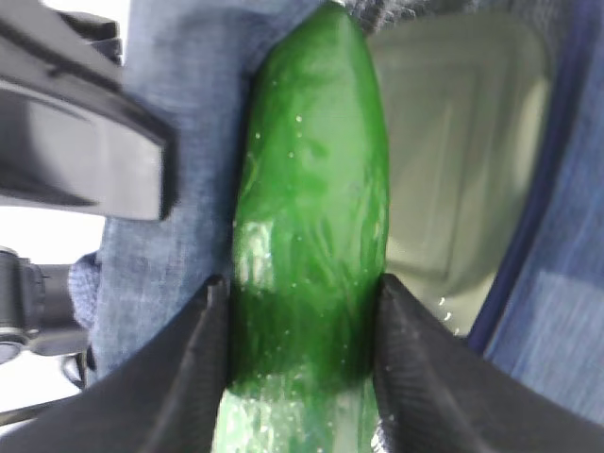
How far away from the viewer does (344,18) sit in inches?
4.16

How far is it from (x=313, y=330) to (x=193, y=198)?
4.2 cm

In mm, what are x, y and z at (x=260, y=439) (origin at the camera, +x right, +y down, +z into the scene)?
(-10, 51, 104)

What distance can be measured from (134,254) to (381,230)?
0.062 meters

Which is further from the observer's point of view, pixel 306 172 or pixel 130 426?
pixel 306 172

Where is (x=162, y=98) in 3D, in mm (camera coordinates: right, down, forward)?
(-32, -25, 104)

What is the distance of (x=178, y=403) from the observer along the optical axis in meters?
0.070

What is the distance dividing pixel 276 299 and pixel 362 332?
0.022 meters

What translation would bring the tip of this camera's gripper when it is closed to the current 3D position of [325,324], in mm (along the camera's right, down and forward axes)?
(6, 0, -18)

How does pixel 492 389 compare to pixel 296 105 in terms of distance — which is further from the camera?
pixel 296 105

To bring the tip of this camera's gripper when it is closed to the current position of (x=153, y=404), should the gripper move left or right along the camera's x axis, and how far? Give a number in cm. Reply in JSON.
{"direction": "left", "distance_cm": 2.0}

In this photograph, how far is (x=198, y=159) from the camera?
0.110 m

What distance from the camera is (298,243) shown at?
10.2cm

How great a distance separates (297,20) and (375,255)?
2.23 inches

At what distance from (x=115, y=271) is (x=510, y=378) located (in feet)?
0.303

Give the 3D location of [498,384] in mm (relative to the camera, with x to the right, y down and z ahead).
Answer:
(30, 27, 72)

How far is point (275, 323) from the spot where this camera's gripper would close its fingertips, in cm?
1.9

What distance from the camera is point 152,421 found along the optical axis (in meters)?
0.062

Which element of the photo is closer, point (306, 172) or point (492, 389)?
point (492, 389)

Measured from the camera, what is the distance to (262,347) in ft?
0.339

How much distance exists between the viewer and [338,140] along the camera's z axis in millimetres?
103

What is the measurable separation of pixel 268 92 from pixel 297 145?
1.4cm

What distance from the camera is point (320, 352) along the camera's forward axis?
0.103 metres

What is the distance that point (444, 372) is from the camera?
7.6 centimetres
